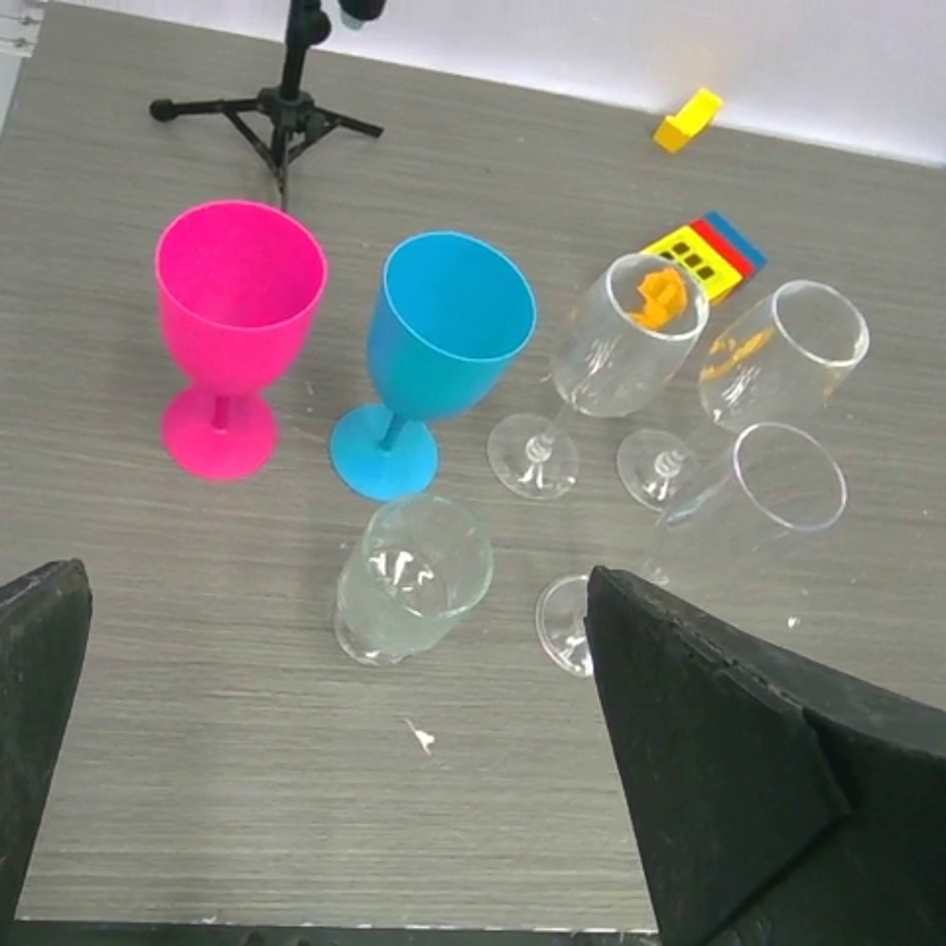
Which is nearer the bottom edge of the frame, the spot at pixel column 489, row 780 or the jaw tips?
the spot at pixel column 489, row 780

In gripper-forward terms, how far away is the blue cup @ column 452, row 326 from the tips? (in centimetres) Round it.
31

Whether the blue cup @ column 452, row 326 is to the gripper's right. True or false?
true

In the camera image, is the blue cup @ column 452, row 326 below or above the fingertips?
above

